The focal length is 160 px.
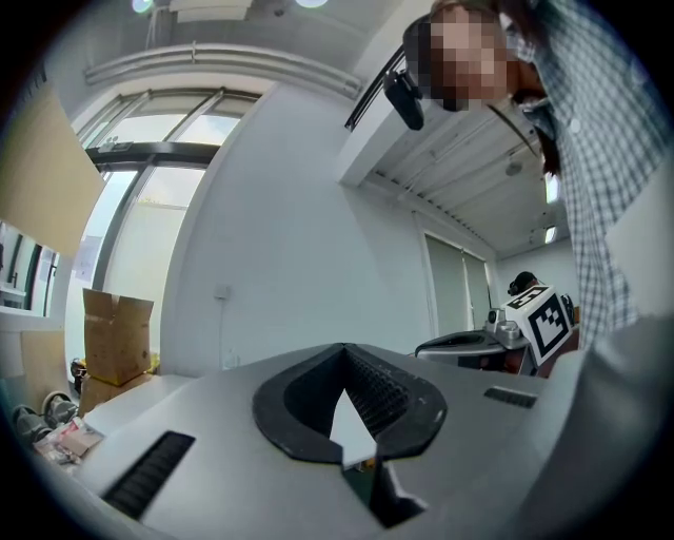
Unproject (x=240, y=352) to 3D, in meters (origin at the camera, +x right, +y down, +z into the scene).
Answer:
(-0.576, 0.490, 0.776)

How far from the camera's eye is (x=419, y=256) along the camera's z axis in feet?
5.795

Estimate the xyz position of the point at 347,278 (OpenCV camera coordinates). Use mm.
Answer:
(57, 79, 1229)

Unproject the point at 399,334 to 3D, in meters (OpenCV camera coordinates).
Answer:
(0.544, 0.601, 1.334)

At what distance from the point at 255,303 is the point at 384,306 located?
1.017 meters

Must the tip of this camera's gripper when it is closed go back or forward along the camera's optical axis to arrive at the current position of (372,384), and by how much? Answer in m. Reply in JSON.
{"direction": "back", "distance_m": 0.033}

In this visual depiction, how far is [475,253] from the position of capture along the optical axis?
125.36 inches

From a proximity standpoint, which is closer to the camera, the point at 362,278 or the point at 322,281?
the point at 322,281

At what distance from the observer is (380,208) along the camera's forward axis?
5.431 feet

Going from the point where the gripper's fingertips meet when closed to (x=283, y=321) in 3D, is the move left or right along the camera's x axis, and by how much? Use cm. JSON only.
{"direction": "left", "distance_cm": 35.9}

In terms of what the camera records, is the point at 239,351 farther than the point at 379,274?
No

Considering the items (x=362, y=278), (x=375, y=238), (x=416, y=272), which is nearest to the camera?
(x=362, y=278)

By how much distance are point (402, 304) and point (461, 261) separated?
8.095ft

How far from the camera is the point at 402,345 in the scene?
1.321m

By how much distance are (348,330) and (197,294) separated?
40.03 inches

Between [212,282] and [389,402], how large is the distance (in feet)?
3.545

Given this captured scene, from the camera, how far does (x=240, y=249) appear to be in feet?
3.038

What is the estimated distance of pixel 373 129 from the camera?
0.996m

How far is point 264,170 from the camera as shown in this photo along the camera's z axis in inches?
44.85

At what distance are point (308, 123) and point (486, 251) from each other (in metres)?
4.960

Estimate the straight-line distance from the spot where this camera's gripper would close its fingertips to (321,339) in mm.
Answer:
1012

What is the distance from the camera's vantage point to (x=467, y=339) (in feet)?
0.588

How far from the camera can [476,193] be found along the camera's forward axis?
1.768 meters

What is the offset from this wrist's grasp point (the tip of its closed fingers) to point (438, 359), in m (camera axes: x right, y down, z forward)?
(0.115, 0.059, 0.054)

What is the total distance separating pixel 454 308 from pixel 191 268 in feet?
10.786

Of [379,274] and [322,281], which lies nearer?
[322,281]

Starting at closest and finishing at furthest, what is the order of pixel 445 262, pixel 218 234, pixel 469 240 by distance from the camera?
pixel 218 234 → pixel 445 262 → pixel 469 240
